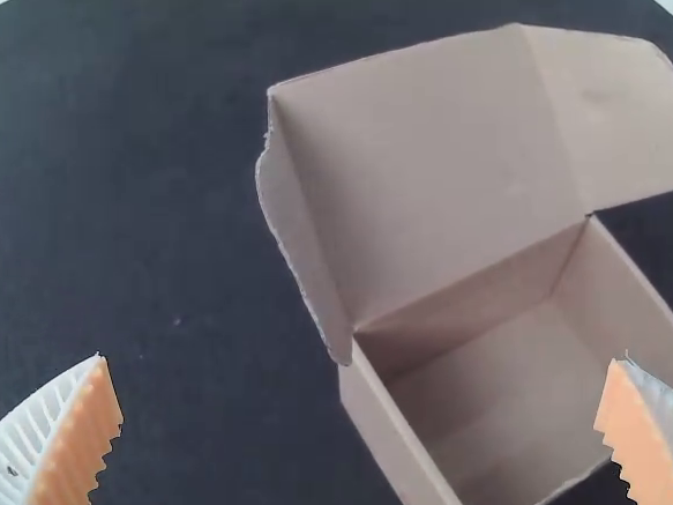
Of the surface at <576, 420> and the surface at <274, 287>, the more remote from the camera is the surface at <274, 287>.
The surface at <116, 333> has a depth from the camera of 409 mm.
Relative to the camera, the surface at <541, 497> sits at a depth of 345 mm.
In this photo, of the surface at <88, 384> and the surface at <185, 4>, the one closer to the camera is the surface at <88, 384>.
